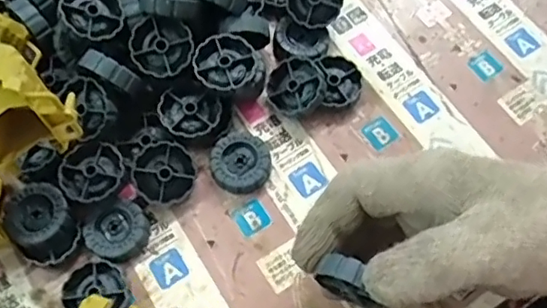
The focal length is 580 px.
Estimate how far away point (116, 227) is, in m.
0.353
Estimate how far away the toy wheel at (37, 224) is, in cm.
35.5
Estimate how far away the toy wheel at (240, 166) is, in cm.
37.4
